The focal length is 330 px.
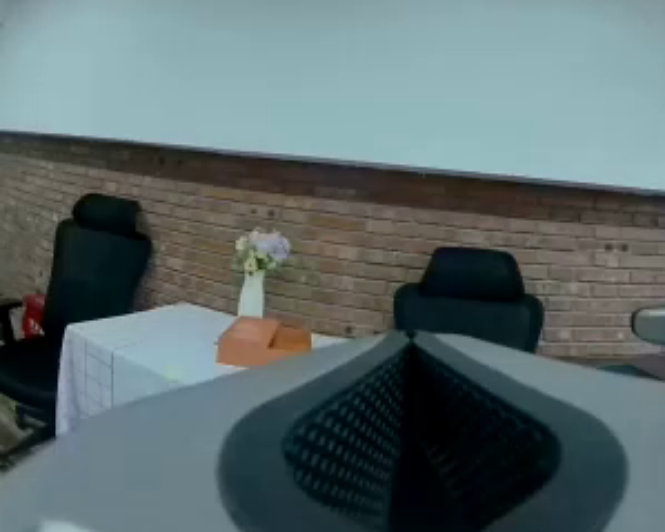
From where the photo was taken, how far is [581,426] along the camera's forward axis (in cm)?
5.5

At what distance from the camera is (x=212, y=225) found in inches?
58.40

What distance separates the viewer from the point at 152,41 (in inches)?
55.96

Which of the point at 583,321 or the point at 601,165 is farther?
the point at 583,321

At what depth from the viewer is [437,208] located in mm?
1223

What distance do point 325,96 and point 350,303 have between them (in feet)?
2.643

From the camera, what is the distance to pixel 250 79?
1267 mm

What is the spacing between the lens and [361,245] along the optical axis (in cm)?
130.9

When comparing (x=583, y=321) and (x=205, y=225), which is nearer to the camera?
(x=583, y=321)

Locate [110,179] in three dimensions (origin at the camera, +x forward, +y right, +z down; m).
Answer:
(1.659, -1.195, -0.388)

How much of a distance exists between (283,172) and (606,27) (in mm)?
1535

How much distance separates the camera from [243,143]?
127.9 cm

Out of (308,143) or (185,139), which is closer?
(308,143)

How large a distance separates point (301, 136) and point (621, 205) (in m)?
1.316

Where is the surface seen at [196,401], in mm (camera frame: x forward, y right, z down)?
(81, -32, 32)

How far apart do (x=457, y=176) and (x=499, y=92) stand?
1.206 ft

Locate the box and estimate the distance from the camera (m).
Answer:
[263,341], 1.017 m

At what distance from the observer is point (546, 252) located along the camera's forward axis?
1.119 metres
